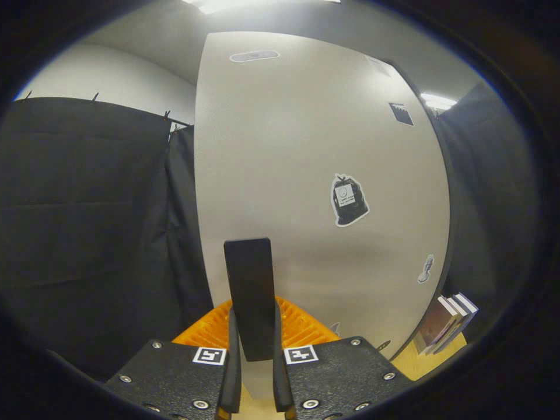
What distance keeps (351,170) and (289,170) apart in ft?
0.195

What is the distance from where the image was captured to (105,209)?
2.153ft

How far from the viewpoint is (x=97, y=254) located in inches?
22.57

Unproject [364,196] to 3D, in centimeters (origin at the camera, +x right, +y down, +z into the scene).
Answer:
(8.0, -1.5, 17.0)

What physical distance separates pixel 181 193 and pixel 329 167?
3.581ft

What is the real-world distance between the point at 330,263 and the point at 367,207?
0.070 meters

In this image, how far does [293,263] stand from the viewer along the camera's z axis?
0.169m

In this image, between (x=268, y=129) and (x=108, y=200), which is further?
(x=108, y=200)

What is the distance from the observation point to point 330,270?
17.0 centimetres

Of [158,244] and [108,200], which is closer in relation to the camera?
[108,200]

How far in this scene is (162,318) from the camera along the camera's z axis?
78.4 cm

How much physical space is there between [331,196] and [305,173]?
3.3 centimetres

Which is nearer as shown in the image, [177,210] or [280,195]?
[280,195]

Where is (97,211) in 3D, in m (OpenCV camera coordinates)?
(-0.878, -0.005, 0.612)

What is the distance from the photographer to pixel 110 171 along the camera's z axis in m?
0.692

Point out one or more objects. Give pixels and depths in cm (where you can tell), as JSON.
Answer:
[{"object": "cabinet door", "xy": [312, 151], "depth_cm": 17.1}, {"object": "light wooden shelf", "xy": [434, 357]}]

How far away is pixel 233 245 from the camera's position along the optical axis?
130mm

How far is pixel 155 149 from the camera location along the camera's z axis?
993 mm
